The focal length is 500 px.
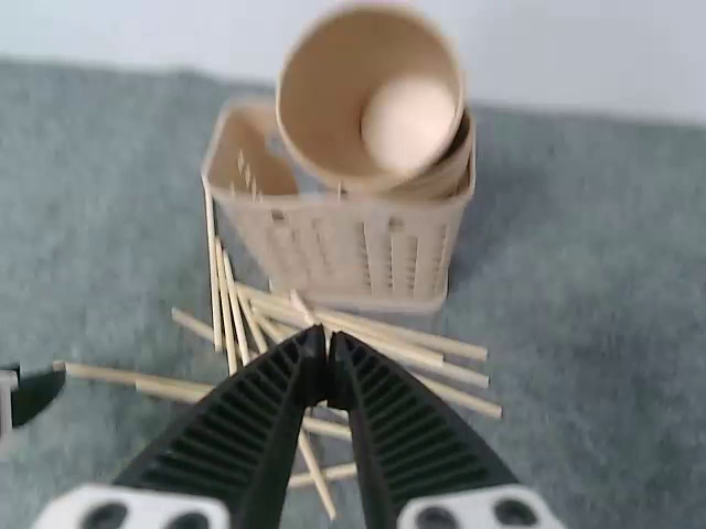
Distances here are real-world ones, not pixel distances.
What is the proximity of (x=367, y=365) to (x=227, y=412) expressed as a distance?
1.36 inches

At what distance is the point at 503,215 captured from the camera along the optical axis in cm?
42.6

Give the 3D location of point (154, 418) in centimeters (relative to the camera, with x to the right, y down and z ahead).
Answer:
(-15.3, 11.3, 36.7)

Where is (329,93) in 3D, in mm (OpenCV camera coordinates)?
(-17, -84, 243)

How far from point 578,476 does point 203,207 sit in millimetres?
371

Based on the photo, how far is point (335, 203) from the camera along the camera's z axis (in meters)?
0.263

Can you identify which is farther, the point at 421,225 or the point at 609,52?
the point at 609,52

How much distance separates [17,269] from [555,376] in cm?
45.7

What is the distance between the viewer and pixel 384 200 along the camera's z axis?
259 millimetres

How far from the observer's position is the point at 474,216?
427 mm

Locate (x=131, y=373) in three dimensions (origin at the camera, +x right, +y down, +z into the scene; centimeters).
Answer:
(-17.9, 8.3, 38.5)

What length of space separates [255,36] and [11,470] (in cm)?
42.7

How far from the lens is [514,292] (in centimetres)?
39.1

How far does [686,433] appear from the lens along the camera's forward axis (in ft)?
1.107

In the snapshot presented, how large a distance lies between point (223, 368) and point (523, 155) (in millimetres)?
319

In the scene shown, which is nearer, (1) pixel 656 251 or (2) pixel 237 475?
(2) pixel 237 475

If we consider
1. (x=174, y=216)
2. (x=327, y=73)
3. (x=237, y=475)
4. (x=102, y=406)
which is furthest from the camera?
(x=174, y=216)

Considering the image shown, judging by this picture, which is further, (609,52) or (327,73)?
(609,52)

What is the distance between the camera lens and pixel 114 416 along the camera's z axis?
0.370 m

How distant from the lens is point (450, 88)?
0.237 meters

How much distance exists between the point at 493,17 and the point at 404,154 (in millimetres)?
249

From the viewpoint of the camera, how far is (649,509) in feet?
1.048

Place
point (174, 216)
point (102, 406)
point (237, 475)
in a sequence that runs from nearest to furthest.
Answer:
point (237, 475) < point (102, 406) < point (174, 216)
